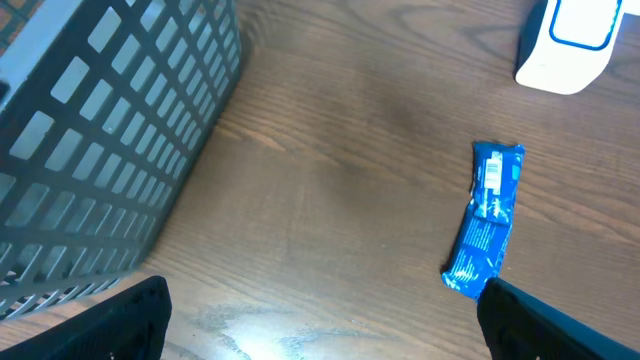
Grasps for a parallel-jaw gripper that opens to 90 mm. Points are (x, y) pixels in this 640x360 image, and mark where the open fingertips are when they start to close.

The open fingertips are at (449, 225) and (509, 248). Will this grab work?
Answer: Yes

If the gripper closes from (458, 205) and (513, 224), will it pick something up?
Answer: Yes

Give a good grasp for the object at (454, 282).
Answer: [[453, 213], [514, 231]]

